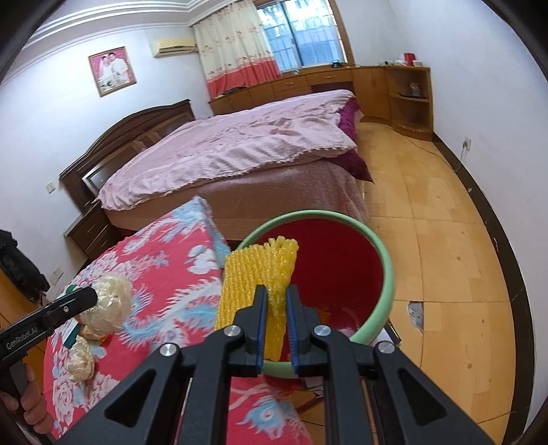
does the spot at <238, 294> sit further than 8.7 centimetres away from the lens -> Yes.
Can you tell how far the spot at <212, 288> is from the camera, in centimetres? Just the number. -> 24.6
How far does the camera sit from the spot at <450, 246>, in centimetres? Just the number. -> 74.2
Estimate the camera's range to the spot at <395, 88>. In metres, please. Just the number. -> 1.583
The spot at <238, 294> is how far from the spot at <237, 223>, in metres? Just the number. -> 0.741
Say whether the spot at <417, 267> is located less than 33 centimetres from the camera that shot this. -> No.
